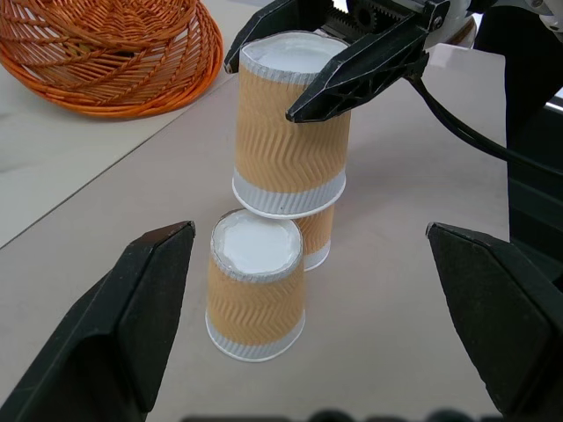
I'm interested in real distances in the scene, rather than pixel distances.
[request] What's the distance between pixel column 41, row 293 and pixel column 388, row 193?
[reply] 12.0 in.
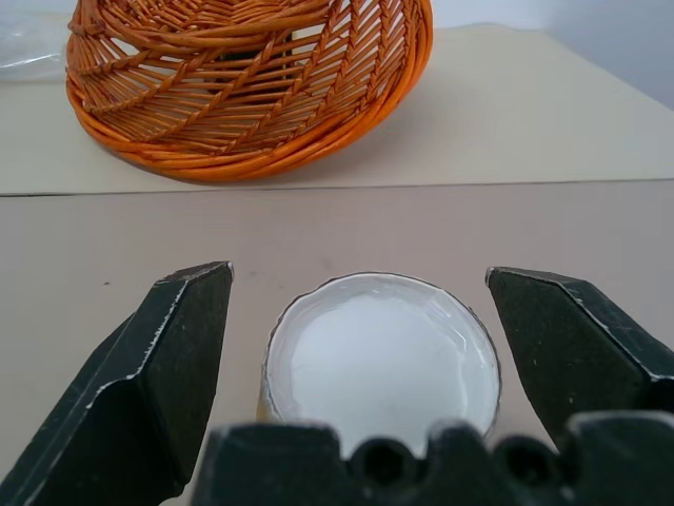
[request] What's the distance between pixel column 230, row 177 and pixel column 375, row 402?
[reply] 7.9 in.
